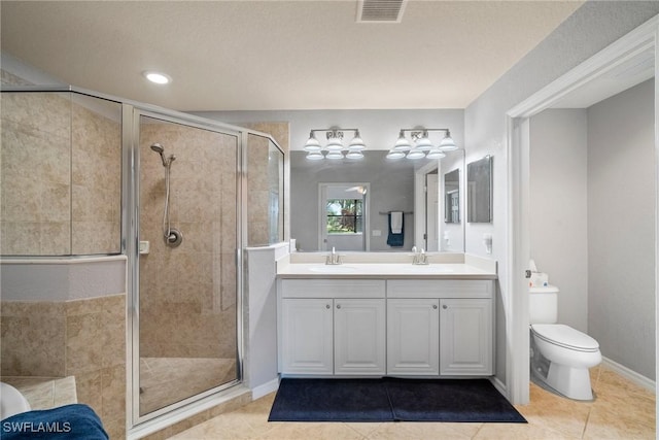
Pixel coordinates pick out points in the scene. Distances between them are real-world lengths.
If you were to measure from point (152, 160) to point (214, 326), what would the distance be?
4.44 ft

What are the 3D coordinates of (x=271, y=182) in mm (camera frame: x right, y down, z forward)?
(-506, -323, 2465)

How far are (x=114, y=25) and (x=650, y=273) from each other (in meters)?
3.96

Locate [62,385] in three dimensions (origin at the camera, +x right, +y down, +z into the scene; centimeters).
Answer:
(-123, 76, 130)

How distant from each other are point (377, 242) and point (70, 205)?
2250mm

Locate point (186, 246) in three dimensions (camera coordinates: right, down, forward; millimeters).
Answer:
(-1210, 227, 2402)

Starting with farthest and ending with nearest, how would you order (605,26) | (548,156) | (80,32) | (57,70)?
(548,156) → (57,70) → (80,32) → (605,26)

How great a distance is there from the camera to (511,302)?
2008mm

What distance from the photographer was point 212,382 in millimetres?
2000

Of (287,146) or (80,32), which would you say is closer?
(80,32)

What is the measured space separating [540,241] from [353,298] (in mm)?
1895

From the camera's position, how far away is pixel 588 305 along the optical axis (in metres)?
2.64

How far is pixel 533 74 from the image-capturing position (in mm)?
1803

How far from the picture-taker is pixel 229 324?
2174 millimetres

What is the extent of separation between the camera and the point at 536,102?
5.81 feet

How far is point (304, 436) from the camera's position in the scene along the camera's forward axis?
169cm

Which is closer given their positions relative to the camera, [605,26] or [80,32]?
[605,26]

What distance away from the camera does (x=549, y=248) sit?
266 cm

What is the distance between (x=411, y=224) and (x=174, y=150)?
2146 mm

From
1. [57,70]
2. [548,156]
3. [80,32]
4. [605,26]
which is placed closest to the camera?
[605,26]

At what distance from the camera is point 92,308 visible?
4.73ft

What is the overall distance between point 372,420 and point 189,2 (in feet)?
8.51

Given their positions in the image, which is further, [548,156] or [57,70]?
[548,156]
